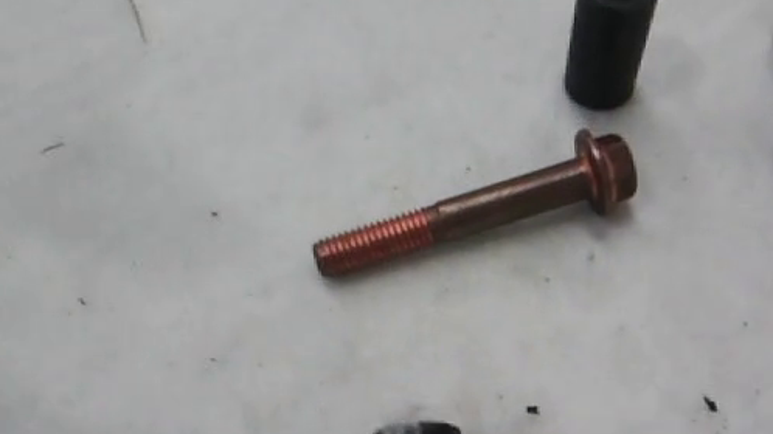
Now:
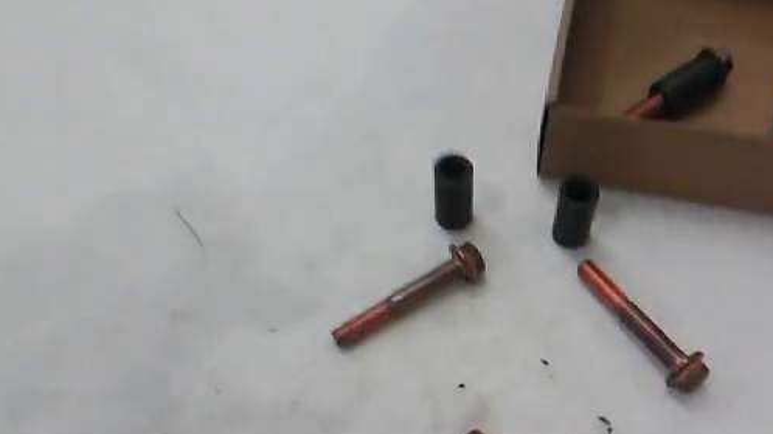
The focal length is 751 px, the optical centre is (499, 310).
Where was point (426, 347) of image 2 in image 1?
[483, 316]
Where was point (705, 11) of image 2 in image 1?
out of view
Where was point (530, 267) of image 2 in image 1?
[724, 210]
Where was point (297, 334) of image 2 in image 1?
[256, 232]
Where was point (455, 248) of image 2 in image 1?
[587, 140]
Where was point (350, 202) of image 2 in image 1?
[418, 19]
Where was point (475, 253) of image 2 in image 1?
[624, 159]
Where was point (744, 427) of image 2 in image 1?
out of view
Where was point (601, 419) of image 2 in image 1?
out of view
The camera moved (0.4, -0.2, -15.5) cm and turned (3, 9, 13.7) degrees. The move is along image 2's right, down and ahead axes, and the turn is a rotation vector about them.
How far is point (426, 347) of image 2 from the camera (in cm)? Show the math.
Match in image 1: (483, 316)
Lens distortion: small
Corrected for the turn = (483, 316) rotated by (-3, -9, -13.7) degrees = (371, 373)
Parallax in x = 371 - 426 = -55 px
Pixels from centre = 371 - 499 = -128 px
Depth = (focal length * move right - pixels from centre * move ahead) / parallax = (751 * 0.4 - (-128) * (-15.5)) / (-55) = (300.4 - 1984) / (-55) = -1683.6 / (-55) = 30.6 cm
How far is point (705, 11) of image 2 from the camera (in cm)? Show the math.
Match in image 1: out of view, so can't triangulate
Depth: about 38.6 cm
